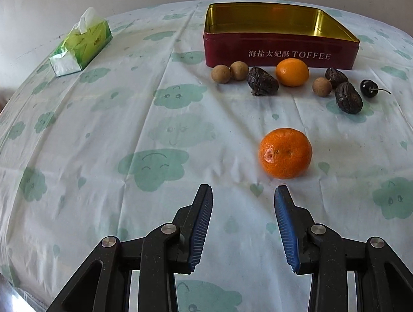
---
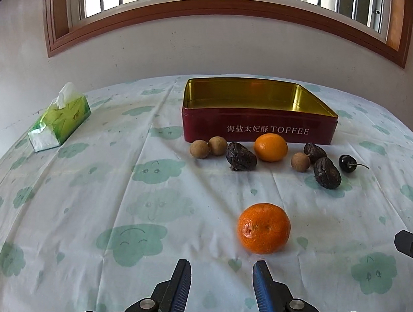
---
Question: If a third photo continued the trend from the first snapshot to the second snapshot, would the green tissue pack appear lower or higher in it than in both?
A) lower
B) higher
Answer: A

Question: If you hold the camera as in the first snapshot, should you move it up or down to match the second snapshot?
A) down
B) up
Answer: B

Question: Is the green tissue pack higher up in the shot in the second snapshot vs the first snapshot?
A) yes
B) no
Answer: B

